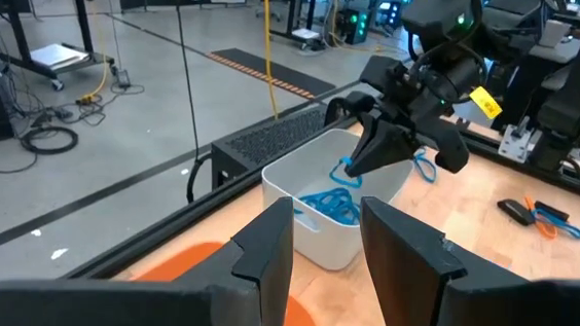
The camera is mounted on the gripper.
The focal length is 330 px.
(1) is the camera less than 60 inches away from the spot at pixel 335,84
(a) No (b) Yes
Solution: (a) No
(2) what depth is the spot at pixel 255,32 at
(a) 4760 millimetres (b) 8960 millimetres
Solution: (a) 4760 millimetres
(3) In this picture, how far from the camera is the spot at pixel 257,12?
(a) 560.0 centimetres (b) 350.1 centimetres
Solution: (a) 560.0 centimetres
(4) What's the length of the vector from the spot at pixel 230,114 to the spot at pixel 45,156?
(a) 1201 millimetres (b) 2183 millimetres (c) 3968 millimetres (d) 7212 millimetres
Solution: (a) 1201 millimetres
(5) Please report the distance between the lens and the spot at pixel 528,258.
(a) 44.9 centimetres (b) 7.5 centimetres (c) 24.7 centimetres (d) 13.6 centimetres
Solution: (a) 44.9 centimetres
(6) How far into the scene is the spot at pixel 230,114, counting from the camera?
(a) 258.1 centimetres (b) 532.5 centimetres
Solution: (a) 258.1 centimetres
